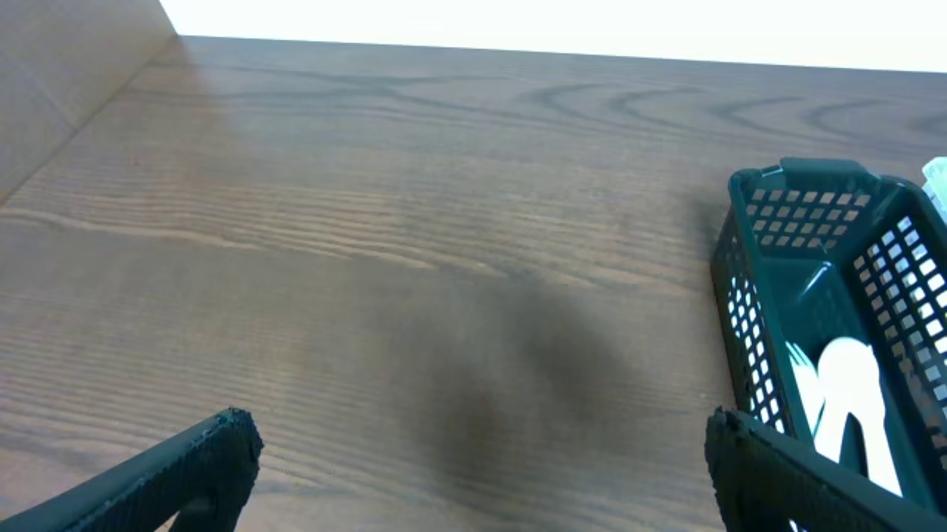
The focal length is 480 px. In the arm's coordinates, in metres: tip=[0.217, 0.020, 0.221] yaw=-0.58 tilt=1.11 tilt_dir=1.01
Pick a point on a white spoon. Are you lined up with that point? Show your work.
White spoon: pixel (850, 386)
Spot straight below the gripper: below the picture
Offset right in the picture ≈ 0.245 m
Offset up in the picture ≈ 0.099 m
Picture right, in the arm's axes = (cos(yaw), sin(yaw)) = (cos(-0.58), sin(-0.58)) = (0.836, -0.548)
Picture up, in the arm's axes = (-sin(yaw), cos(yaw)) = (0.548, 0.836)
Move = offset right × picture right + offset up × picture up = 0.245 × (0.836, -0.548) + 0.099 × (0.548, 0.836) = (0.259, -0.051) m
Target = tip + move = (0.217, 0.020) + (0.259, -0.051) = (0.476, -0.031) m
Length of the move = √(0.259² + (-0.051)²) = 0.264 m
Lined up (within 0.02 m)? 0.264 ≥ 0.02, so no
